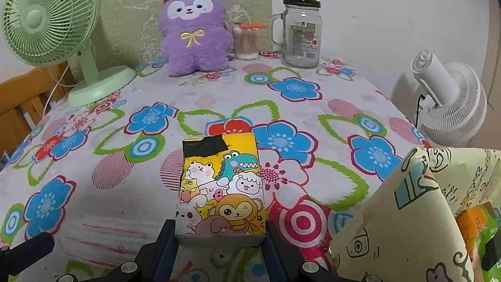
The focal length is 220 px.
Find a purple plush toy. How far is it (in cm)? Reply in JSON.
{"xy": [194, 34], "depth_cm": 33.8}
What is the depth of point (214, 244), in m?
0.109
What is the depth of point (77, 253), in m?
0.147
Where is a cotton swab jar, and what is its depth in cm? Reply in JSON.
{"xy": [246, 43], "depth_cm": 39.5}
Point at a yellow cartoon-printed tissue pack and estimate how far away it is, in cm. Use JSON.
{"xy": [219, 190], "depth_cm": 12.2}
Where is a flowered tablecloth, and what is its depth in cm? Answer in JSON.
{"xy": [115, 176], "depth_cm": 20.8}
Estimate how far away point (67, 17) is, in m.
0.217
